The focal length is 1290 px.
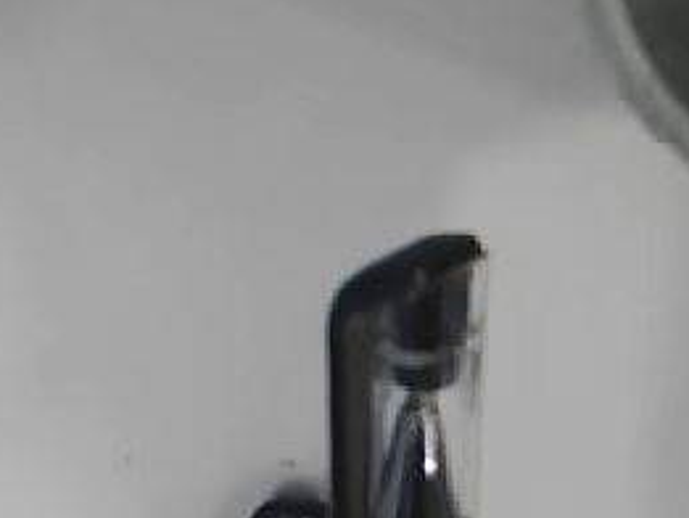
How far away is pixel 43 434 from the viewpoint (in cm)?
23.0

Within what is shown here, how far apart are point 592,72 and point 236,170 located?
0.06m

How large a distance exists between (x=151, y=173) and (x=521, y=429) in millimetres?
77

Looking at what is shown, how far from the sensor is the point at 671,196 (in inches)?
8.42

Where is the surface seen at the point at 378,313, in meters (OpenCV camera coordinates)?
(0.003, 0.004, 0.103)

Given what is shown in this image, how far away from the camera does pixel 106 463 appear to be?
0.751 feet

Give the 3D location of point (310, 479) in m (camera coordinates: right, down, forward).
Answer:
(-0.006, 0.038, 0.225)

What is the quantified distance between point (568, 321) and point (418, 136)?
4.0 cm

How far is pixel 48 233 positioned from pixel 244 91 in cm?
4.2

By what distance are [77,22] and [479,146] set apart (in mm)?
71

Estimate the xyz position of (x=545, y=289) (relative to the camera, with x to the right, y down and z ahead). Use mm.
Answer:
(34, 5, 218)

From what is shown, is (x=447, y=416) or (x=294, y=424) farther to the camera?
(x=294, y=424)

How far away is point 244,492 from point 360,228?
51mm

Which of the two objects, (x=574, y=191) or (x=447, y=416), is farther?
(x=574, y=191)

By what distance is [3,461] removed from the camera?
0.757ft

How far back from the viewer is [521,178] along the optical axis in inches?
8.53

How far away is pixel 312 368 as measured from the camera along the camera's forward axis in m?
0.22

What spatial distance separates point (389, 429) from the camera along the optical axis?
106mm

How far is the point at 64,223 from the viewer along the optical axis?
0.23 metres

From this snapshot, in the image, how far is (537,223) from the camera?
217mm
